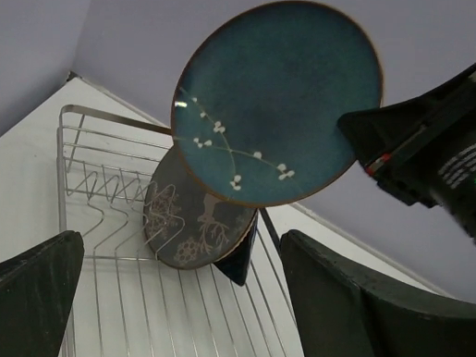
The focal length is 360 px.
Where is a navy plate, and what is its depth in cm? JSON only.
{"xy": [263, 92], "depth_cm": 36.9}
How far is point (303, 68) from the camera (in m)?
0.35
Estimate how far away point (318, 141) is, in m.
0.34
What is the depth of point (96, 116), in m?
0.51
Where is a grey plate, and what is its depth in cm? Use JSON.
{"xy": [191, 227], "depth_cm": 48.8}
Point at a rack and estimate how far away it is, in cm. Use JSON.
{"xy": [163, 340], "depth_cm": 44.6}
